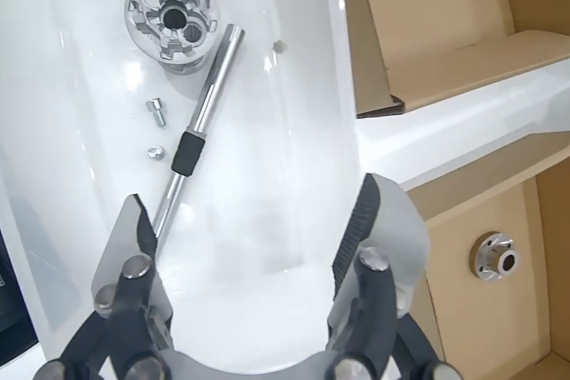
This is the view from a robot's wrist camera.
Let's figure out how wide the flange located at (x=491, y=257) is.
~5 cm.

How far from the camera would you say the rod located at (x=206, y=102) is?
~24 cm.

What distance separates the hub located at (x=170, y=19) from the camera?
~18 cm.

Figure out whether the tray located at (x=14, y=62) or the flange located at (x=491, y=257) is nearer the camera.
The tray.

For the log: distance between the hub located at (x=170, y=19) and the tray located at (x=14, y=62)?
~14 cm.

